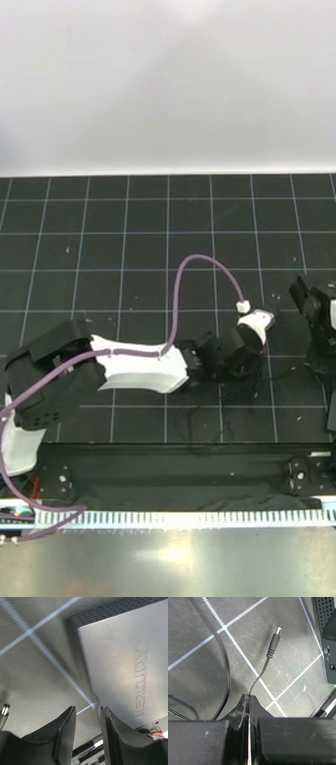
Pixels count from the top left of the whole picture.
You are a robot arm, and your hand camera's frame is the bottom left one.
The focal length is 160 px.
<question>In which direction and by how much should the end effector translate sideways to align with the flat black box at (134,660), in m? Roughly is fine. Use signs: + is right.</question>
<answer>+0.04</answer>
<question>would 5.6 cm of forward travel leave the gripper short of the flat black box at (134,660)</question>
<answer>nope</answer>
